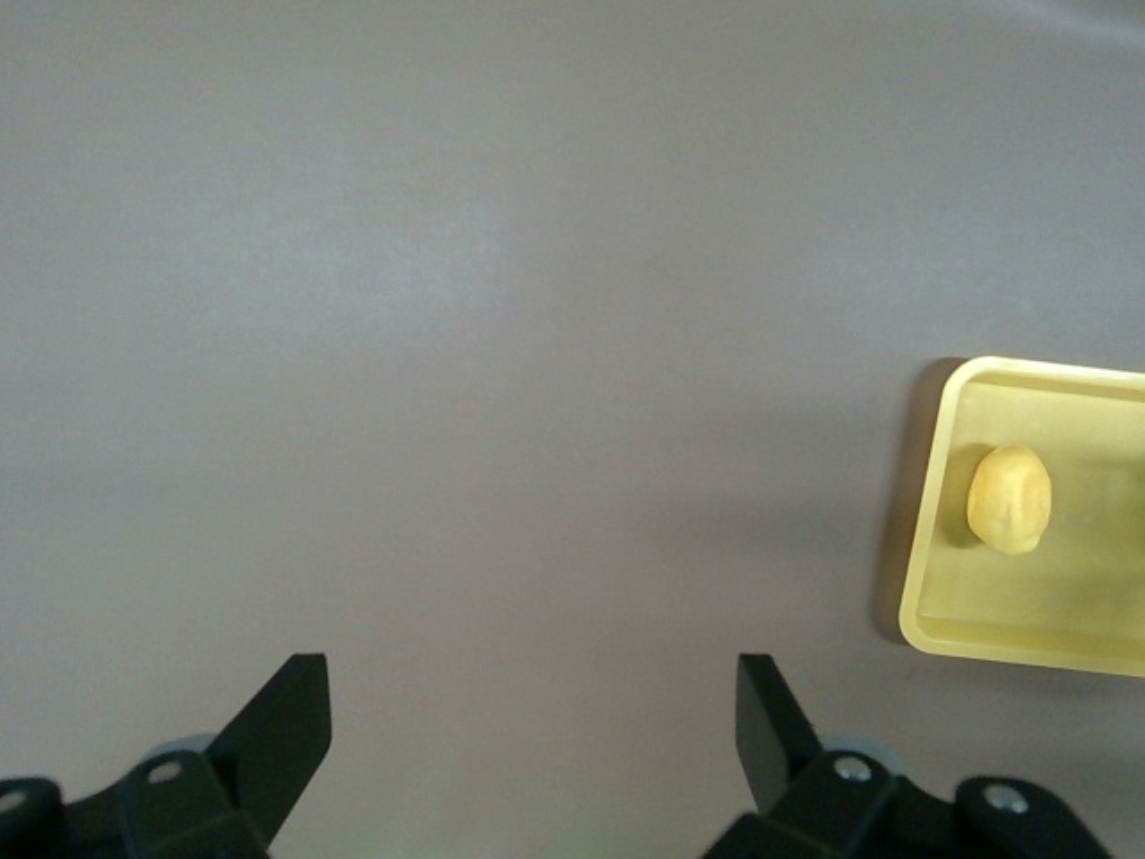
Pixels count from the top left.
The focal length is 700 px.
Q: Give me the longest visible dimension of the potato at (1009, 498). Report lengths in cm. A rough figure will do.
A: About 9 cm, I think.
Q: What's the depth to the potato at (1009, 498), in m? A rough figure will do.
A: The potato at (1009, 498) sits about 0.57 m away.
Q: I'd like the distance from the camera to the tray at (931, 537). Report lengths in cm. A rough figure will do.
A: Roughly 59 cm.
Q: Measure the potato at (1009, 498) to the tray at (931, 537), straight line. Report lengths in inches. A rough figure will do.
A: I'd say 3 in.
